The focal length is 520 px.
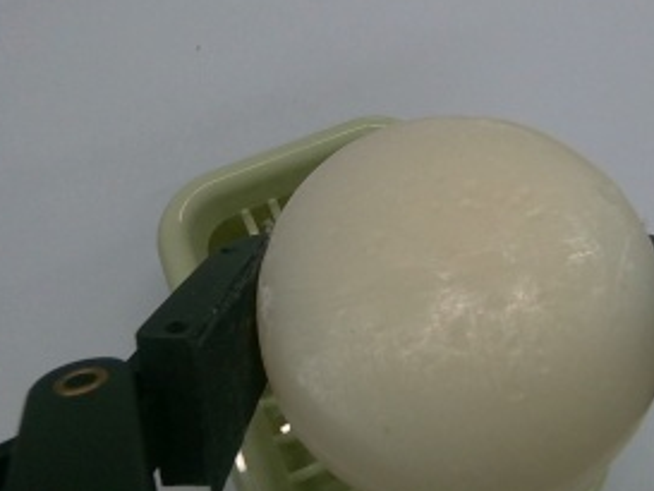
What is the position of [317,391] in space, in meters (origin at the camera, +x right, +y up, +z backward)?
(-0.001, -0.019, -0.069)

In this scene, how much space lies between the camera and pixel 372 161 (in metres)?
0.081

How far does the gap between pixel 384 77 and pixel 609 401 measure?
0.172m

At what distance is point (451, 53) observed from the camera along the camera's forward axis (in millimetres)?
213

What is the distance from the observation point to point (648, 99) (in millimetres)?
196

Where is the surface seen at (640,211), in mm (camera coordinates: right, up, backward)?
(114, 12, -175)

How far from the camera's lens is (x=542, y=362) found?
2.48 inches

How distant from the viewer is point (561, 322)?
64 millimetres

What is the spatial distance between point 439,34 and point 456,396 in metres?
0.193

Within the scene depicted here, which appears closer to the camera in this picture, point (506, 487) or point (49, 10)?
point (506, 487)

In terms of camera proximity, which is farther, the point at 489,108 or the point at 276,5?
the point at 276,5

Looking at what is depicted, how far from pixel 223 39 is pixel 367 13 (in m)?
0.063

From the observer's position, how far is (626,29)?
0.698ft

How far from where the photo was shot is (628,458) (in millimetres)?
142

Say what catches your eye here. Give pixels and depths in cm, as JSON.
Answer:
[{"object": "light green slatted tray", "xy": [202, 207], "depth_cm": 15.5}, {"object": "pale ball", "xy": [463, 314], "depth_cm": 6.6}]

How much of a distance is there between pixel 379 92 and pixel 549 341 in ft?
0.529

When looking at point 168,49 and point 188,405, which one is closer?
point 188,405

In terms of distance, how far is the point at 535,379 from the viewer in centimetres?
6.3
